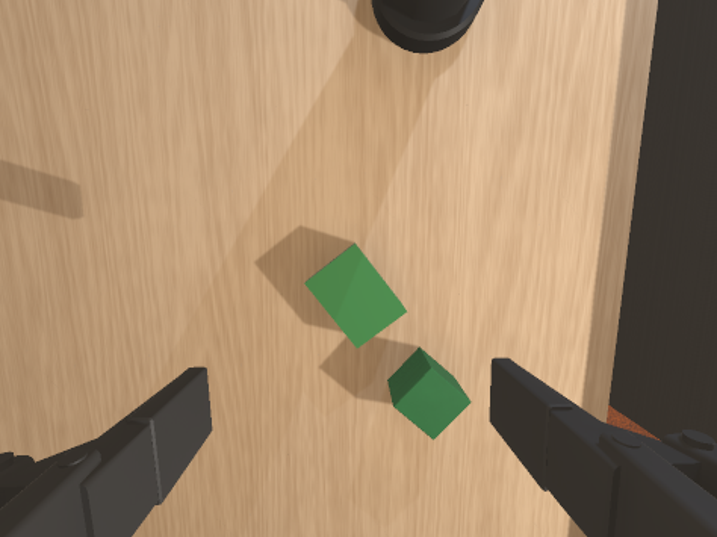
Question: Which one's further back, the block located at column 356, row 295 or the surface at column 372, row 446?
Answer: The surface at column 372, row 446

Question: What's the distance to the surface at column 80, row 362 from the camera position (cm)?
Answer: 28.7 centimeters

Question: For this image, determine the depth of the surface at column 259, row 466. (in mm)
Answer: 302 millimeters

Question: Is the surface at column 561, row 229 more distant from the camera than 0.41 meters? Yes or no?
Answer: No

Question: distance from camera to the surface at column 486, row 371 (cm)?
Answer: 29.1 centimeters

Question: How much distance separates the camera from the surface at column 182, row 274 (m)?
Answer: 0.278 meters

